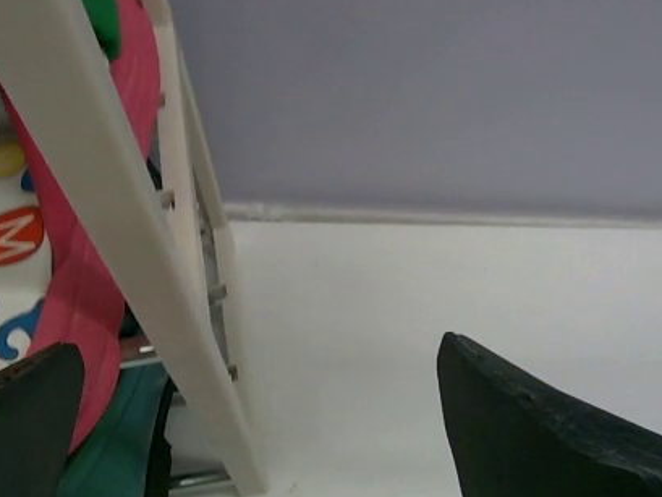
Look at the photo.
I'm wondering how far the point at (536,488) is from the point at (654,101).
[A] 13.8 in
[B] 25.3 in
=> [A] 13.8 in
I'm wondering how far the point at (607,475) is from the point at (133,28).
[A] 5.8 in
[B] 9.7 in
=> [B] 9.7 in
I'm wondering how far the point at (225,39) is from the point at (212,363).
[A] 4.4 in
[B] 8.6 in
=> [B] 8.6 in
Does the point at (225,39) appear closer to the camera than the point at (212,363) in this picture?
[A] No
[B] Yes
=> [A] No
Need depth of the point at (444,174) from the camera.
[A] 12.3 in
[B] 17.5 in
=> [B] 17.5 in
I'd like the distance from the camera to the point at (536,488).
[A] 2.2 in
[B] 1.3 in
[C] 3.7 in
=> [C] 3.7 in
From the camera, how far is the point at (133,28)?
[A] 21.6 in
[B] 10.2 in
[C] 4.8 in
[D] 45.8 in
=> [B] 10.2 in
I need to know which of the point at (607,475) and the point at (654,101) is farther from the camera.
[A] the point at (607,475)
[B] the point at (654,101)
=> [B] the point at (654,101)
